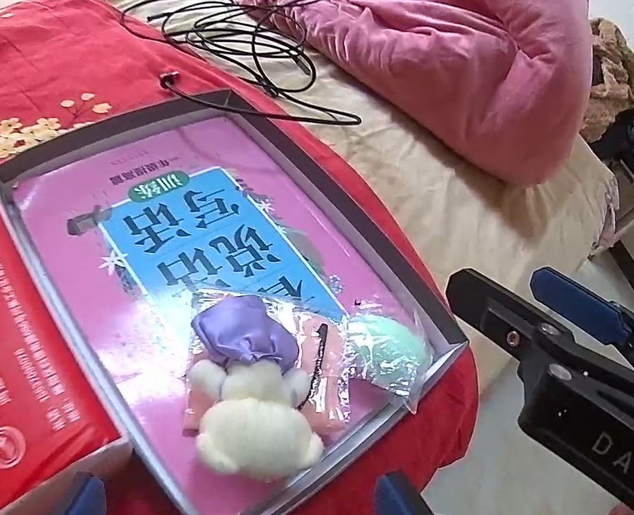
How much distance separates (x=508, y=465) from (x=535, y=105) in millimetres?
841

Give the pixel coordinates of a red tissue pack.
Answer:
(2, 352)

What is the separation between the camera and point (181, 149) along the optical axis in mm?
343

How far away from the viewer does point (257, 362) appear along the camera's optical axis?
0.206 m

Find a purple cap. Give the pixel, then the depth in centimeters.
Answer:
(244, 335), 21.1 centimeters

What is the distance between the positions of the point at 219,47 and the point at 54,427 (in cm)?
47.8

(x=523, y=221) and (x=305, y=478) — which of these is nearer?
(x=305, y=478)

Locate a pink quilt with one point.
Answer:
(452, 25)

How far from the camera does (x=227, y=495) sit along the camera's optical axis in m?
0.198

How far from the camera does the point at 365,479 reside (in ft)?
0.790

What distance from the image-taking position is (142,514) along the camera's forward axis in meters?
0.177

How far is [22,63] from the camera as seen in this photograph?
0.373 metres

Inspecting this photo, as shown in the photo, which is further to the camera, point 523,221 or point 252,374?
point 523,221

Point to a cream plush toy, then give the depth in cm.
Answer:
(258, 428), 18.0 cm

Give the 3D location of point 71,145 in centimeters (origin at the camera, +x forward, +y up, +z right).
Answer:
(28.8, 10.1, -18.7)

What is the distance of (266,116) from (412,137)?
0.752 ft

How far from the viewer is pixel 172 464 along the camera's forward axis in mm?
200

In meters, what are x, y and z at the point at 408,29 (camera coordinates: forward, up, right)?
(0.500, 0.314, 0.132)

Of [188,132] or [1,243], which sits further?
[188,132]

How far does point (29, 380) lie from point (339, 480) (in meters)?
0.187

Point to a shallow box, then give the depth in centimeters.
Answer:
(399,273), 32.3 centimeters

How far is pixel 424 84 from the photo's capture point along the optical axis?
47.7 cm
